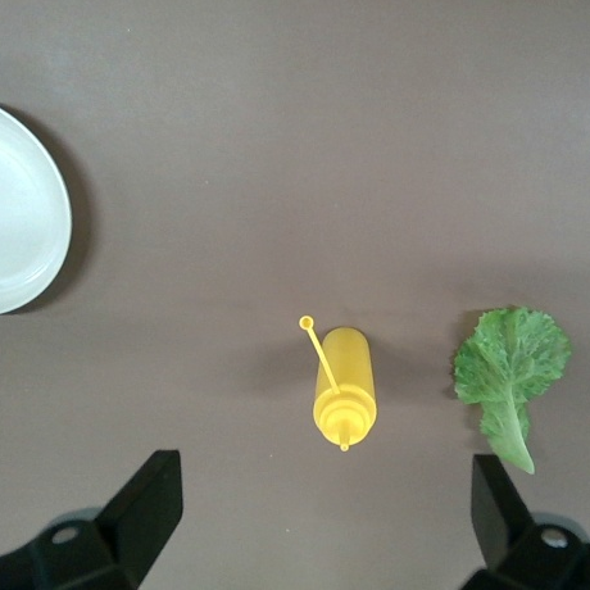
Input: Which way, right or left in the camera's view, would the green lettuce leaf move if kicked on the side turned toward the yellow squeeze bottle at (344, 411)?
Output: right
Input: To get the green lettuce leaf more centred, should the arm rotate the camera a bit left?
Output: no
